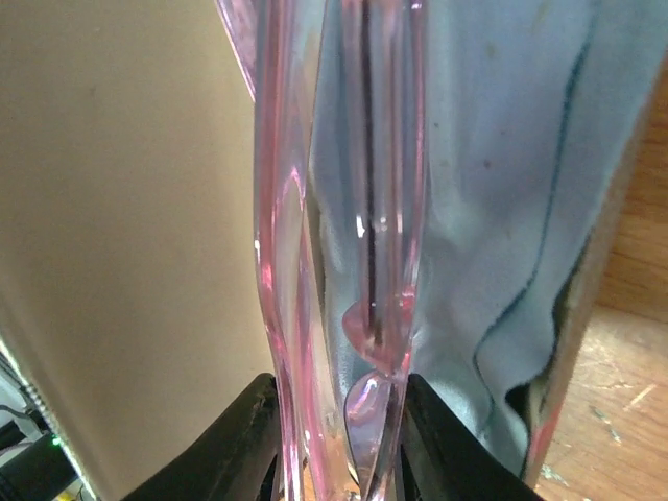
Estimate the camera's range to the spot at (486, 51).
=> 6.8 centimeters.
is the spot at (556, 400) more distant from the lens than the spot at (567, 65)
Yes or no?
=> Yes.
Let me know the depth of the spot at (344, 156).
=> 9.0 centimeters.
